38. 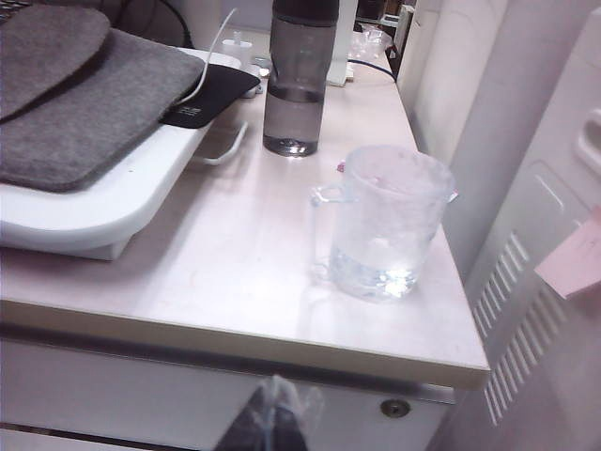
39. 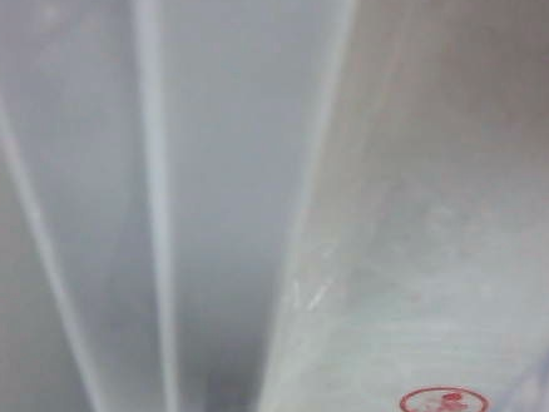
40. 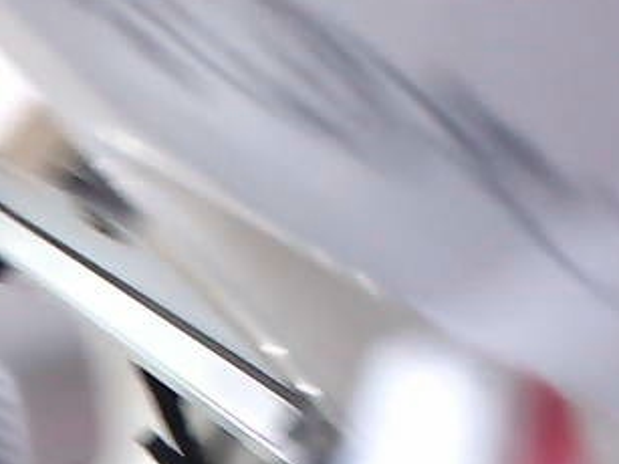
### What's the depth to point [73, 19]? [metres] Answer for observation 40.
0.103

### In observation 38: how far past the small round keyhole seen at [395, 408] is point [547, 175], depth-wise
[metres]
0.083

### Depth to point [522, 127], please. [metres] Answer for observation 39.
0.099

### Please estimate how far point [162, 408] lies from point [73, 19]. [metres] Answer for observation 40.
1.077

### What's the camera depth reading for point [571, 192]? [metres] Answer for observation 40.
0.064

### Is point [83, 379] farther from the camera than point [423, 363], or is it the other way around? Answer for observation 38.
point [83, 379]

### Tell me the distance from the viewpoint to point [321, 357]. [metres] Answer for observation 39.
0.166

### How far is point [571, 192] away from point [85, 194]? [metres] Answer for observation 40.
0.293

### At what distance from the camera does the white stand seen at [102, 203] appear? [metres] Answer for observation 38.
0.293

